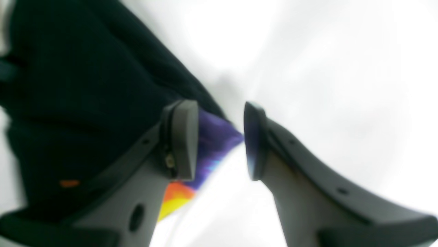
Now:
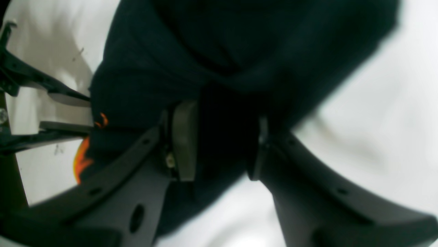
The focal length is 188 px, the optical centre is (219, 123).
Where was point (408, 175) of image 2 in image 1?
[224, 74]
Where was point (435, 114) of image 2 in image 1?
[231, 40]
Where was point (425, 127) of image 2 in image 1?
[228, 48]
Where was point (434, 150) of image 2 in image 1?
[234, 60]
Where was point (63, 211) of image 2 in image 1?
on the gripper
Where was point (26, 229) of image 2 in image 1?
on the gripper
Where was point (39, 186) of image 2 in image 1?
out of view
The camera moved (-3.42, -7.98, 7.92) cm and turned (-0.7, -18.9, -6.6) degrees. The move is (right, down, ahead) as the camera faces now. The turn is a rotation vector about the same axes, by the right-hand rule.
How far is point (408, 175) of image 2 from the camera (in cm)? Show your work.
Same point in image 1: (224, 74)
Lens distortion: small
Without the rotation = (224, 74) rotated by (0.7, 18.9, 6.6) degrees = (295, 73)
Disparity in x = 295 - 408 = -113 px
Pixels from centre = 295 - 219 = 76 px
Depth = (focal length · move right - pixels from centre · move ahead) / disparity = (188 · (-3.42) - 76 · 7.92) / (-113) = (-642.96 - 601.92) / (-113) = -1244.88 / (-113) = 11.0 cm
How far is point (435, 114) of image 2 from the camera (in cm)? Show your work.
Same point in image 1: (231, 40)
Lens distortion: too large to triangulate
Depth ≈ 10.3 cm
